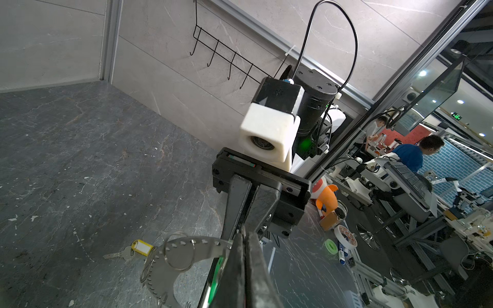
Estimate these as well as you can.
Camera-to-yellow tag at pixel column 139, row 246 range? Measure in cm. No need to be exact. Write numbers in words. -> Thirty-seven centimetres
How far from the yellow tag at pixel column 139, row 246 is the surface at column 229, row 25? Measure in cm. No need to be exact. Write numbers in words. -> Sixty-nine centimetres
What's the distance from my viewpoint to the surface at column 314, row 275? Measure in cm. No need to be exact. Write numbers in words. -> Fifty-four centimetres
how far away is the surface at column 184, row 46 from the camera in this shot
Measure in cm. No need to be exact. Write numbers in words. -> Sixty-nine centimetres
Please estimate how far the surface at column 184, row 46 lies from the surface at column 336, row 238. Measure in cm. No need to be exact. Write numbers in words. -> Ninety-seven centimetres
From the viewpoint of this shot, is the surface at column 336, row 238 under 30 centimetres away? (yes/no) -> No
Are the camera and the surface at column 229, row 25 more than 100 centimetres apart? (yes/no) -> No
